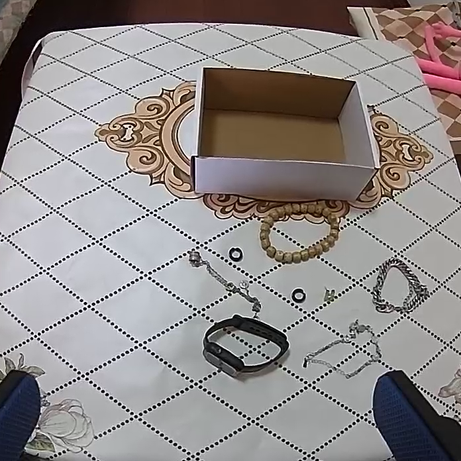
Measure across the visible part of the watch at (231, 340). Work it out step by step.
True size ≈ 7.0 cm
Edge pixels: (208, 329), (274, 362)
Size in pixels = √((274 − 208)² + (362 − 329)²) = 74 px
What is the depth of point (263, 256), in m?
0.404
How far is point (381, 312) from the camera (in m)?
0.384
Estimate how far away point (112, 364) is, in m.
0.364
